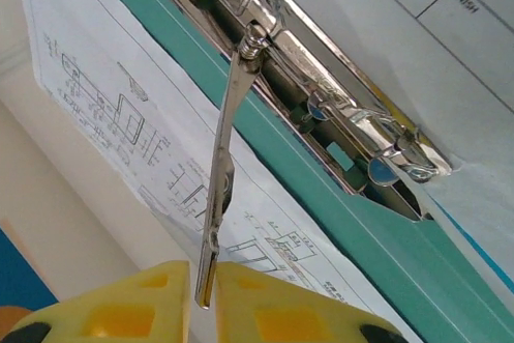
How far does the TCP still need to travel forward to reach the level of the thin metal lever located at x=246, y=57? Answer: That'd be 5 centimeters.
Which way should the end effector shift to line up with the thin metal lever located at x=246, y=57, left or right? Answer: For the thin metal lever located at x=246, y=57, it's right.
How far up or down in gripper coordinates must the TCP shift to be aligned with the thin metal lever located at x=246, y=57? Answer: The TCP, moving up or down in gripper coordinates to center on the thin metal lever located at x=246, y=57, needs to go 4 centimeters up.
